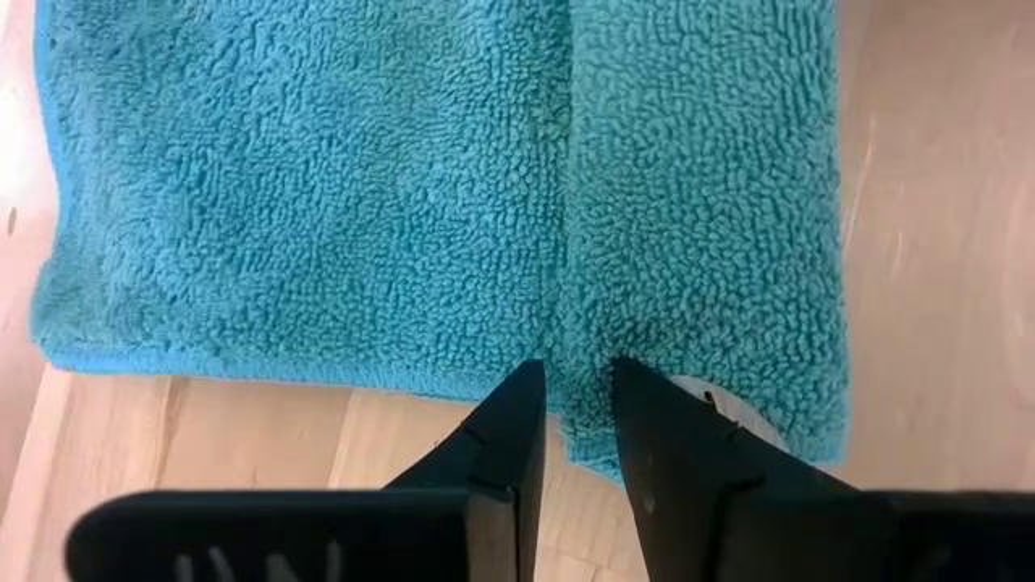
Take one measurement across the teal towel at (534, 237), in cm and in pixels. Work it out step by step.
Actual span ≈ 18.6 cm
Endpoints: (57, 237), (836, 237)
Span in the image = 836 - 57 = 779 px
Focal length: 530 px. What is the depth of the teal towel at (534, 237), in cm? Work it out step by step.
Depth = focal length · actual span / span in the image = 530 · 18.6 / 779 = 12.7 cm
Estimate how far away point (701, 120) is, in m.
0.107
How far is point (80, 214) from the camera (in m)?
0.134
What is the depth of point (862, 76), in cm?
11.3
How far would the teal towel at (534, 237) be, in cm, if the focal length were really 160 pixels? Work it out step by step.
Depth = focal length · actual span / span in the image = 160 · 18.6 / 779 = 3.8 cm
